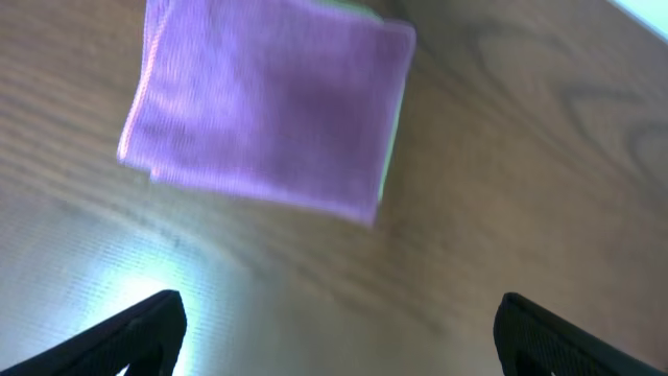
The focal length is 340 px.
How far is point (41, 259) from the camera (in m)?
0.23
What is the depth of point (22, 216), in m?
0.22
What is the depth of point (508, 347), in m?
0.09
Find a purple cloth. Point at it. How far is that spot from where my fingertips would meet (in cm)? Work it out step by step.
Where the fingertips would meet: at (333, 308), depth: about 9.5 cm
Purple cloth: at (263, 111), depth: about 20.4 cm
Forward = object depth - fingertip depth = 20.4 - 9.5 = 10.9 cm
Right of the fingertips: about -4.3 cm
Down from the fingertips: about -8.0 cm
Distance = sqrt(forward^2 + right^2 + down^2) = sqrt(10.9^2 + (-4.3)^2 + (-8.0)^2) = 14.2 cm
